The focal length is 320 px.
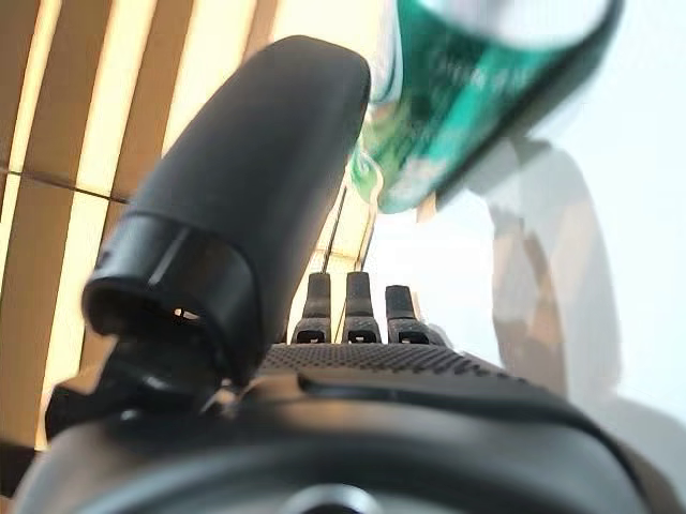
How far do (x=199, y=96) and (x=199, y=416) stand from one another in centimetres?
66.4

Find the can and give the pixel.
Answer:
[471, 96]

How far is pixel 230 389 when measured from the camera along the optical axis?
0.057m

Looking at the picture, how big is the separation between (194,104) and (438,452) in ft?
2.235

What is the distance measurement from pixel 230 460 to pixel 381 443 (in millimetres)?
23

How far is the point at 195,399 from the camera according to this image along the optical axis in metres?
0.052

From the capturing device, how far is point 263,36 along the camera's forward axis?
572 millimetres

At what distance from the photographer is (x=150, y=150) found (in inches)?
24.64

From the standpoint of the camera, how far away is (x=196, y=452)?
0.157 ft

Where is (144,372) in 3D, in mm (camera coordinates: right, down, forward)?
(-27, 18, 50)

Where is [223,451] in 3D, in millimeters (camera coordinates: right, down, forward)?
(-14, 29, 48)

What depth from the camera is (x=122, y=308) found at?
0.053m

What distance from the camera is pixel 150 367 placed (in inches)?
1.99

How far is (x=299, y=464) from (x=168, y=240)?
3.8 centimetres

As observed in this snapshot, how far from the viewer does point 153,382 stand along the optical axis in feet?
0.164
